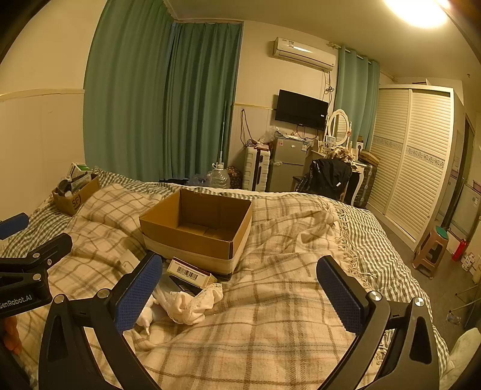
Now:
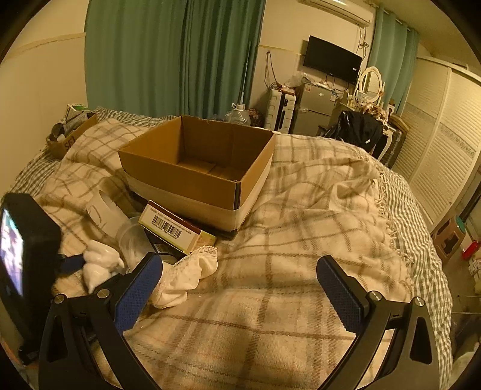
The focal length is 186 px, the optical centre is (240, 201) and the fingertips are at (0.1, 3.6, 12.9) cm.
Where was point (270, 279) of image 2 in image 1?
[257, 297]
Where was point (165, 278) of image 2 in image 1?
[193, 303]
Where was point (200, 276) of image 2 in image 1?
[213, 302]
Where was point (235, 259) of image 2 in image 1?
[234, 290]
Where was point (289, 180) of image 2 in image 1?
[265, 235]
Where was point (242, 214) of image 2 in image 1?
[234, 262]
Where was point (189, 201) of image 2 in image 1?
[195, 255]
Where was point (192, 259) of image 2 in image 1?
[208, 290]
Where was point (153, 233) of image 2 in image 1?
[179, 278]
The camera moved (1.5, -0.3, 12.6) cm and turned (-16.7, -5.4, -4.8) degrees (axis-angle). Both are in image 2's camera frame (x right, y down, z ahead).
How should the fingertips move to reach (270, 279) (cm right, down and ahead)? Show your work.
In image 1: (257, 297)
Lens distortion: too large to triangulate
Estimated depth ~ 16.4 cm
Right of the camera ~ 2.9 cm
Down from the camera ~ 7.4 cm
From the fingertips = (right, down, depth) - fingertips = (2.9, 7.4, 16.4) - (0.1, 3.6, 12.9) = (2.8, 3.8, 3.5) cm
If I closed now, would that point be between the fingertips? no
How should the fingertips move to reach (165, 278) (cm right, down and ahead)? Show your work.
In image 1: (193, 303)
Lens distortion: noticeable, but triangulation still works here
Without the rotation = (193, 303) rotated by (16.7, 5.4, 4.8) degrees = (210, 237)
Disparity in x = 210 - 165 = 45 px
Pixels from centre = 210 - 240 = -30 px
Depth = (focal length * move right - pixels from centre * move ahead) / disparity = (186 * 1.5 - (-30) * 12.6) / 45 = (279 - (-378)) / 45 = 657 / 45 = 14.6 cm
Right of the camera ~ -6.7 cm
Down from the camera ~ 6.9 cm
From the fingertips = (right, down, depth) - fingertips = (-6.7, 6.9, 14.6) - (0.1, 3.6, 12.9) = (-6.8, 3.3, 1.7) cm
If I closed now, would that point be between the fingertips? no
